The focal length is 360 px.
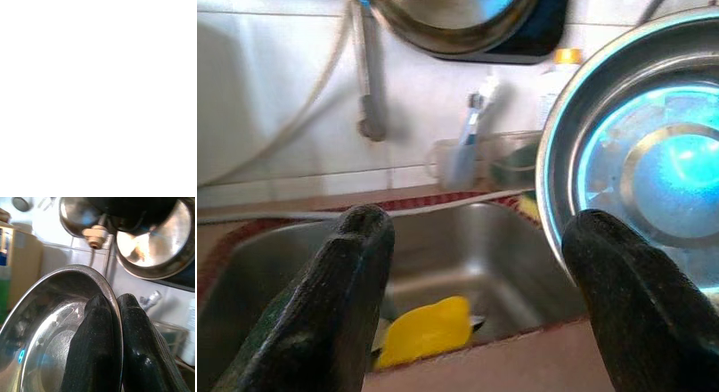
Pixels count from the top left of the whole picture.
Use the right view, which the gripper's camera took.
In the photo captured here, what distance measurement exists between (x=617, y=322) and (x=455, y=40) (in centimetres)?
51.9

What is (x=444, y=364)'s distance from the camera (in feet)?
0.795

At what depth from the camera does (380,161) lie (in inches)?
23.59

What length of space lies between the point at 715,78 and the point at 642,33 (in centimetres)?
4.6

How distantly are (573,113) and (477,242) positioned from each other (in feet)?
1.415

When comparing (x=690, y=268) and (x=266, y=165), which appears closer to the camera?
(x=690, y=268)

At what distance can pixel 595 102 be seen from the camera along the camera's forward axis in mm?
175

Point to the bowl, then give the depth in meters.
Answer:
(665,165), 0.180 meters

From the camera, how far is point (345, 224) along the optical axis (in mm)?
87

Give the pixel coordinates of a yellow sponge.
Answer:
(429, 331)

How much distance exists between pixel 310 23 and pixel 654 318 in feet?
1.876

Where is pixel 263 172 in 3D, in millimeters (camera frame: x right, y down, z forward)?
(-296, -36, 541)

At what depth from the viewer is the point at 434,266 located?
1.925 ft

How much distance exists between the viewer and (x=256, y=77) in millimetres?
502

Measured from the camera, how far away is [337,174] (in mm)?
581

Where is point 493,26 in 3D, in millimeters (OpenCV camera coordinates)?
(51, -249, 527)

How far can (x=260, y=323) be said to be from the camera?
0.198 feet

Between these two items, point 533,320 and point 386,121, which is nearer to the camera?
point 533,320

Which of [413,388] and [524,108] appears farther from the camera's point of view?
[524,108]
